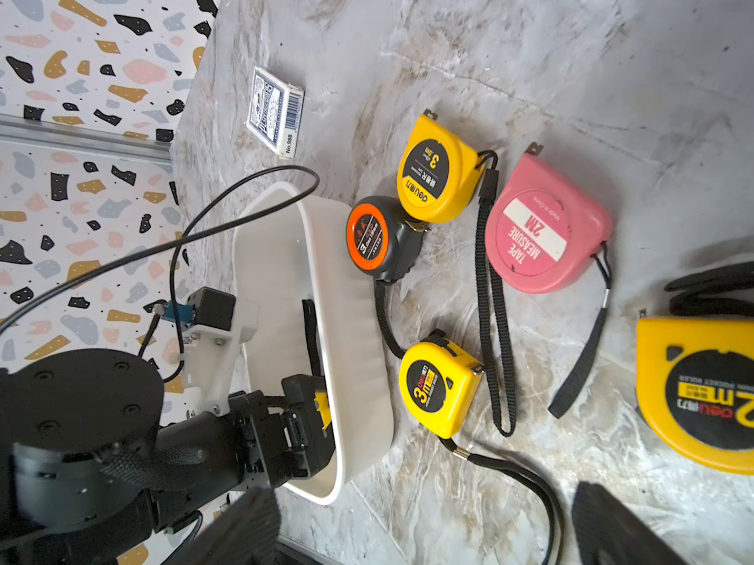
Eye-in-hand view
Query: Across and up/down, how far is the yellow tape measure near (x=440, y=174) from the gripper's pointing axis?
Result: right: 0.006 meters and up: 0.055 meters
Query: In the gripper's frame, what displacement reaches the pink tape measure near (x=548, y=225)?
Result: right: 0.060 meters, up: 0.040 meters and forward: 0.114 meters
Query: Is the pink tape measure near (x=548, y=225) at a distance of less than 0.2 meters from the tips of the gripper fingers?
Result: yes
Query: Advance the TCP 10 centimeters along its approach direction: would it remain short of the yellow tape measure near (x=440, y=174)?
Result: yes
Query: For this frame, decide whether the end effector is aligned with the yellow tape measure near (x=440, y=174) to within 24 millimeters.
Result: no
